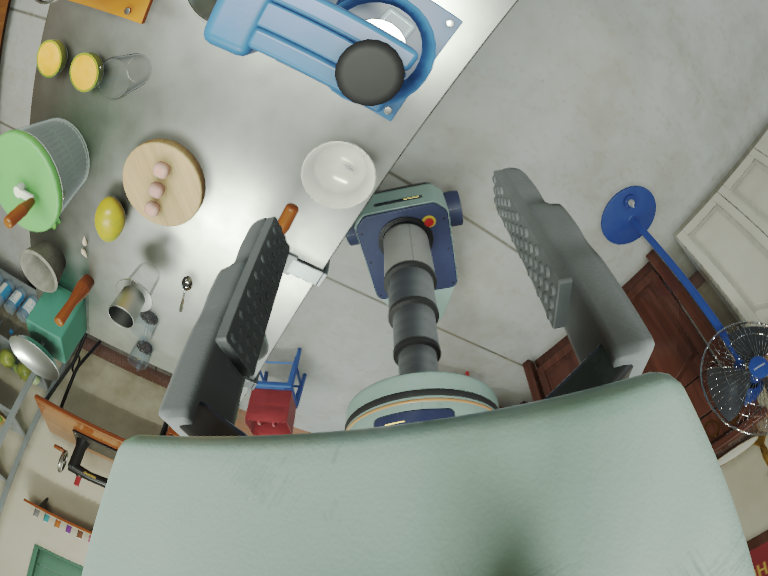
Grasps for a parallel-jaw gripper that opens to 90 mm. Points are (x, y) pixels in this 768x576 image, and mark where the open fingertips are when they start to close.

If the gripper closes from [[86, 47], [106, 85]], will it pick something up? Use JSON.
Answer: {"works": true}

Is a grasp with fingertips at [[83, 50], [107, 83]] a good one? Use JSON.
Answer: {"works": true}

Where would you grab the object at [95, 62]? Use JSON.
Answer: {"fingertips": [[89, 46], [97, 91]]}

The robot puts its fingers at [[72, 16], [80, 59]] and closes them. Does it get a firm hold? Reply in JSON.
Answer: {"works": false, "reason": "misses"}

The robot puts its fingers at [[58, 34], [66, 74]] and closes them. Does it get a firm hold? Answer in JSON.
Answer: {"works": true}

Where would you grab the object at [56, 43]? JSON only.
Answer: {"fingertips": [[56, 33], [61, 77]]}

